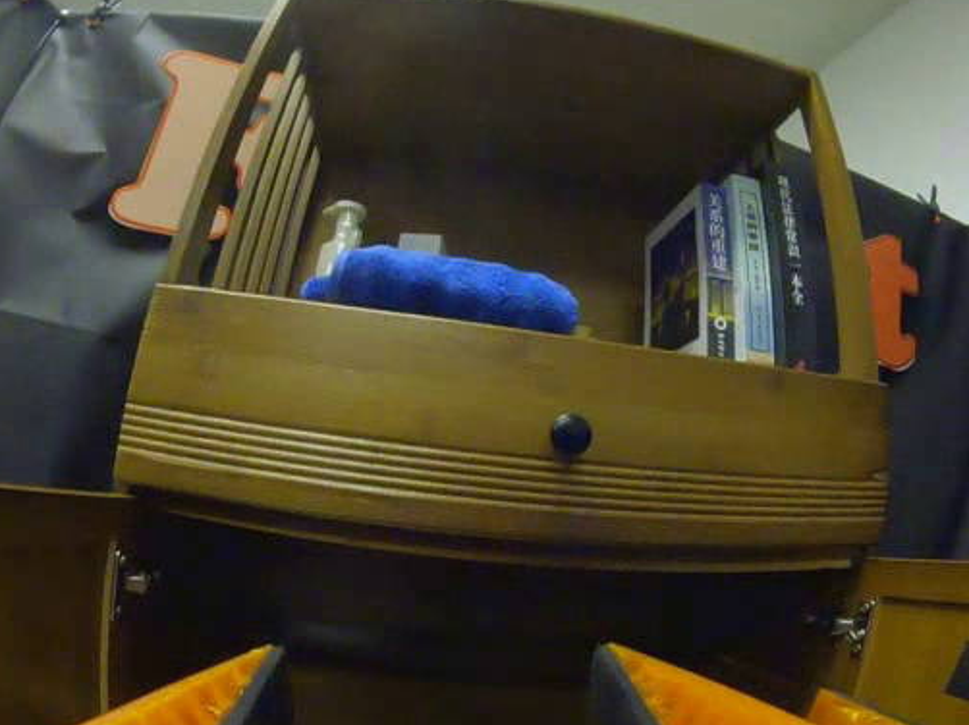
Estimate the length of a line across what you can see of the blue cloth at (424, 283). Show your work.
Actual span ≈ 17.1 cm
Edges: (333, 271), (578, 305)
Span in the image = √((578 - 333)² + (305 - 271)²) = 247 px
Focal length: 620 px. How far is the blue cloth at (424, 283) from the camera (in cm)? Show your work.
Depth = focal length · actual span / span in the image = 620 · 17.1 / 247 = 42.9 cm
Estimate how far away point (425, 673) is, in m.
0.605
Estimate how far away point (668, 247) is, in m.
0.662
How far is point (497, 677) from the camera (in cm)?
60.7
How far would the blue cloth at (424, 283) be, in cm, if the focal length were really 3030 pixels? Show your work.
Depth = focal length · actual span / span in the image = 3030 · 17.1 / 247 = 209.8 cm
